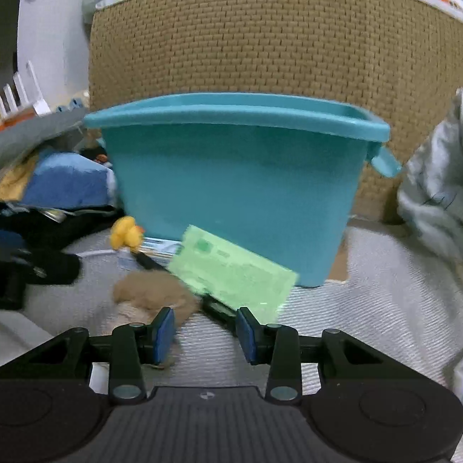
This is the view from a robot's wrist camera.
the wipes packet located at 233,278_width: 5 centimetres
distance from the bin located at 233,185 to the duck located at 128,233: 11 centimetres
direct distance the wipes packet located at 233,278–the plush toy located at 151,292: 6 centimetres
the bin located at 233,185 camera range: 20 centimetres
